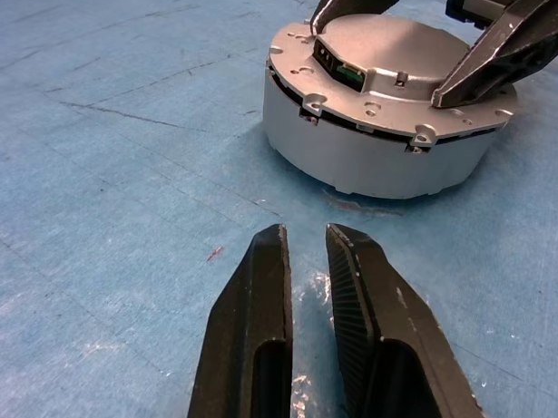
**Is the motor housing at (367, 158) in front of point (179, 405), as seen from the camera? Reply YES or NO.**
NO.

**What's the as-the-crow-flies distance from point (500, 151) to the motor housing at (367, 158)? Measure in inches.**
About 3.7 inches.

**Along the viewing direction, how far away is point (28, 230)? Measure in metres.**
About 0.120 metres.

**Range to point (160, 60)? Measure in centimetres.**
About 21.1 centimetres.

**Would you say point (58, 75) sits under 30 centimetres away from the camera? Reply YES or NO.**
YES.

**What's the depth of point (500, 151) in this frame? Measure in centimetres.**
About 17.1 centimetres.

